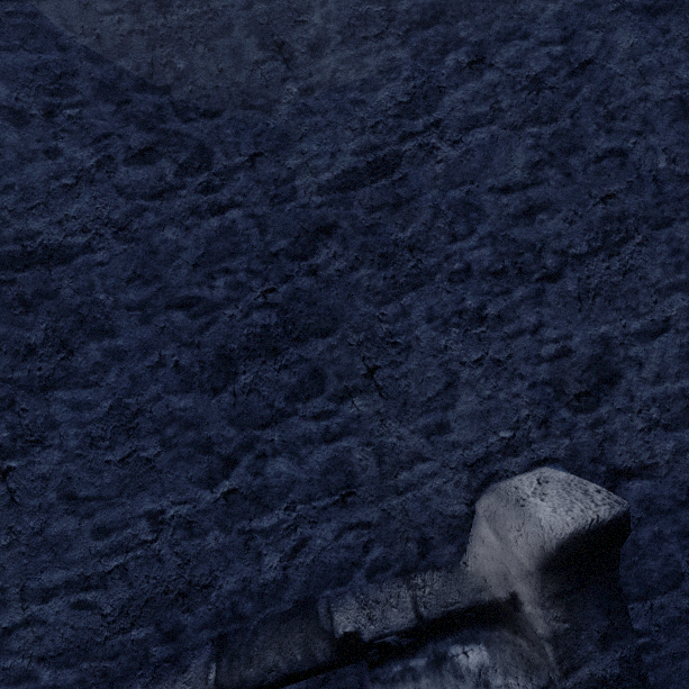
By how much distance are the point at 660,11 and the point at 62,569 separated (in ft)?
14.1

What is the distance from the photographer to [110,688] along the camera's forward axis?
5.63ft

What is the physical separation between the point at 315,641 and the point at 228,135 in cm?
264

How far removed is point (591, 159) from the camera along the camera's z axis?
1965 millimetres

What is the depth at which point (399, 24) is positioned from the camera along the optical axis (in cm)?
201

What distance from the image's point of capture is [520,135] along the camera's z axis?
1.97m

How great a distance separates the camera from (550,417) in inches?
74.5

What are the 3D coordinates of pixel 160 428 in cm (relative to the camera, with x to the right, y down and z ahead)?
(-95, 43, 184)

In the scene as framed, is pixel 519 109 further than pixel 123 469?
Yes

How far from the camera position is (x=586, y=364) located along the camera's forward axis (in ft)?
6.25

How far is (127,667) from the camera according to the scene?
1753 millimetres

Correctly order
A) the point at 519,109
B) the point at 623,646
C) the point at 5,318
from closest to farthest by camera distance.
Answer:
the point at 623,646 < the point at 5,318 < the point at 519,109

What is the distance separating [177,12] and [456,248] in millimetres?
2085

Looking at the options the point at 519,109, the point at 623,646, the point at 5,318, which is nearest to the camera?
the point at 623,646

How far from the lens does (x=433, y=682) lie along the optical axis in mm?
1671

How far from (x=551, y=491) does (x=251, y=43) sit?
2.82 meters

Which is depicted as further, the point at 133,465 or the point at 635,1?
the point at 635,1

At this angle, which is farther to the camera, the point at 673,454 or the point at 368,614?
the point at 673,454

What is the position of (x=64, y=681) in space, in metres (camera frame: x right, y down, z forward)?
(-1.34, 1.61, 1.72)

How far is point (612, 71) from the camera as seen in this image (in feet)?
6.53

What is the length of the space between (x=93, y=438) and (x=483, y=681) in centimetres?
216

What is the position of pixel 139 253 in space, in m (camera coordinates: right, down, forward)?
(-1.10, -0.49, 1.91)

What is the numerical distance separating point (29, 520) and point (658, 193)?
3.64 m
